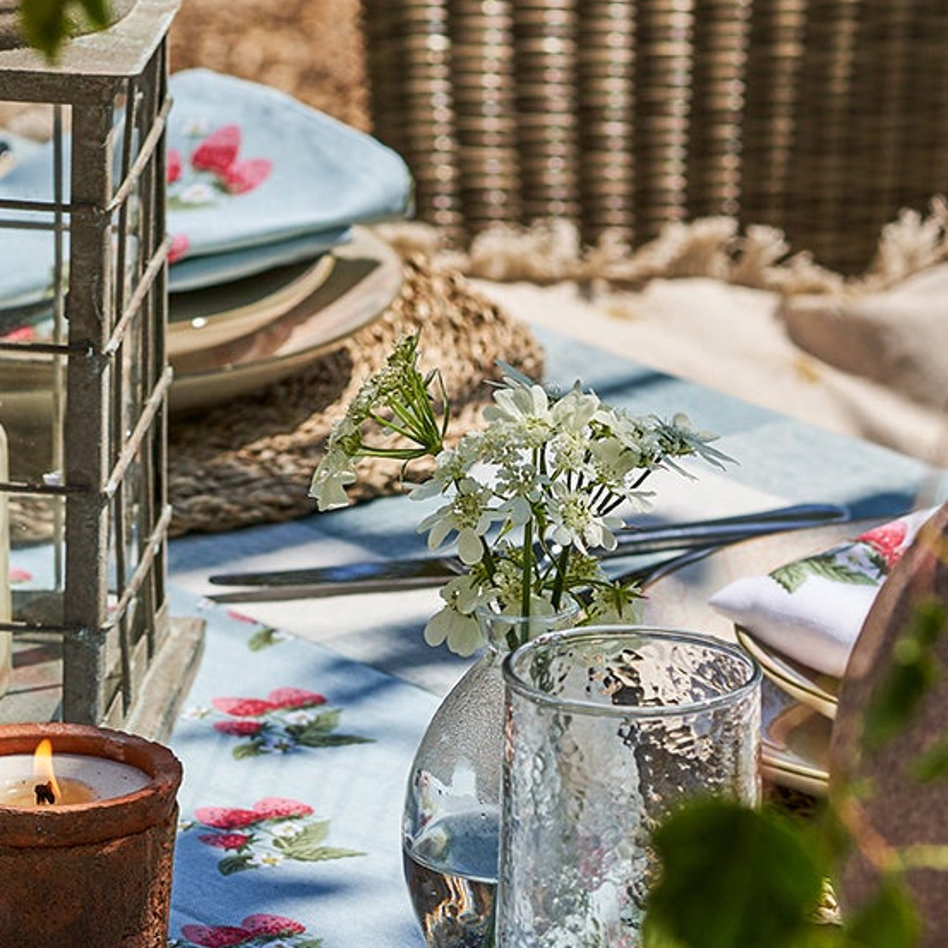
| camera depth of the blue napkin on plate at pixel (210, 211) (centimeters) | 203.3 |
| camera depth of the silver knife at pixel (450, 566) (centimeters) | 190.3 |
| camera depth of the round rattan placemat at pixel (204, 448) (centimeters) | 197.7 |
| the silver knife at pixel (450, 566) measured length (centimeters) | 21.7 |
